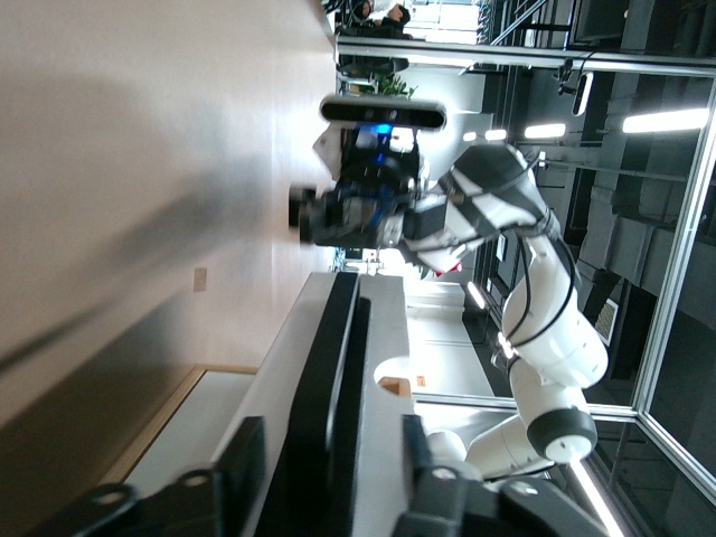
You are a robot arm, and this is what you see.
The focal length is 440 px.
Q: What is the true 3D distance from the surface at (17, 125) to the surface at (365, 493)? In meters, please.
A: 0.220
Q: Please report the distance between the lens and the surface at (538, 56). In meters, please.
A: 1.283
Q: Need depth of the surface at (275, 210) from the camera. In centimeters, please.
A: 71.6
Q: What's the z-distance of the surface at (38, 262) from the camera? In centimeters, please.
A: 21.4
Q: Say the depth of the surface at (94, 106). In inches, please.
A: 9.7
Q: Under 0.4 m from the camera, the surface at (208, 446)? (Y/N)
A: Y.
